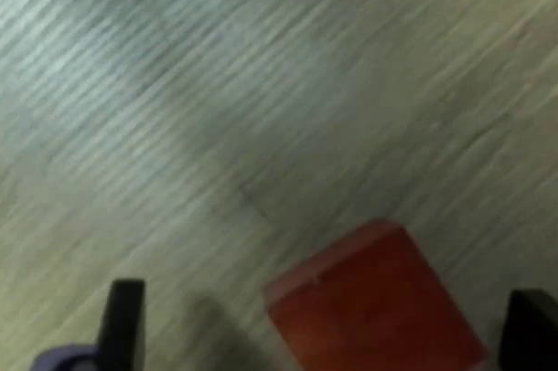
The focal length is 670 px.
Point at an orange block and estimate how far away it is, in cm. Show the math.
Position in the image: (377, 331)
Edge pixels: (303, 370), (441, 281)
Size in pixels = √((441 − 303)² + (370 − 281)²) = 164 px
Actual size ≈ 3.9 cm
Distance from the camera = focal length × actual size / size in pixels = 670 × 3.9 / 164 = 15.9 cm
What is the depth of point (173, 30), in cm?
19.9
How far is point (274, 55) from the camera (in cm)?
19.7
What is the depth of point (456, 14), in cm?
19.1
